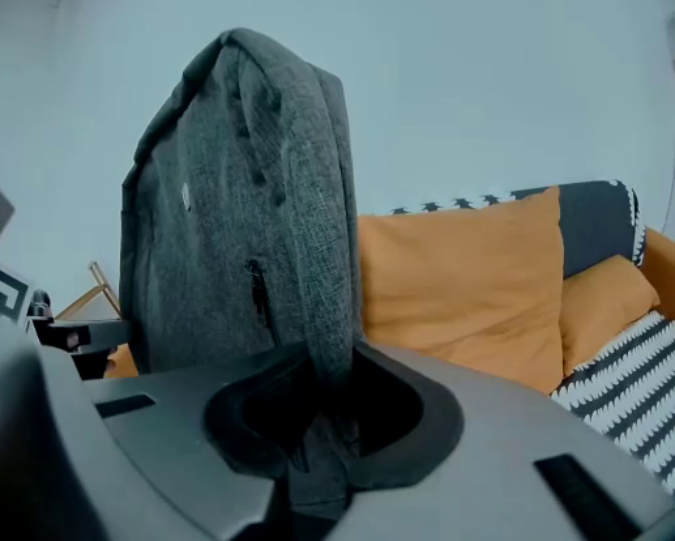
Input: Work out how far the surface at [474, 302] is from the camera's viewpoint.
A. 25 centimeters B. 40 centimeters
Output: A
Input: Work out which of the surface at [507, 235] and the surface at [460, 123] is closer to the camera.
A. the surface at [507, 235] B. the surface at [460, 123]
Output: A
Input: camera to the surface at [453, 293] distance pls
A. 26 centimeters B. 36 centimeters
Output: A
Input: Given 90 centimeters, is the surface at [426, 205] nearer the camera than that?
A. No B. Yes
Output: B
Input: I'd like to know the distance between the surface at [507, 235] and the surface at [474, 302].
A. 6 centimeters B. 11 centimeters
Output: B
